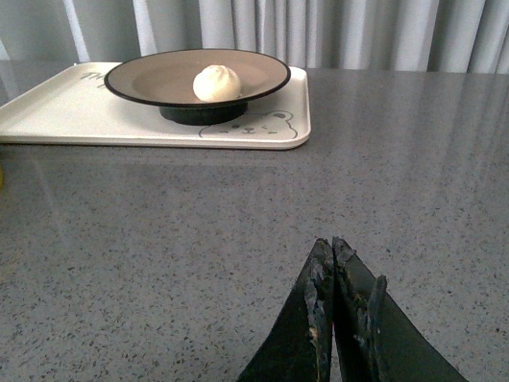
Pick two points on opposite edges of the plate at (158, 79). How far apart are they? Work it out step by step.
Real size ≈ 20.0 cm
Opposite edges: (107, 86), (281, 86)
Size in pixels = 281 − 107 = 174 px
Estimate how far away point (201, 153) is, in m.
0.409
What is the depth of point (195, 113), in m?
0.452
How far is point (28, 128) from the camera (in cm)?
45.2
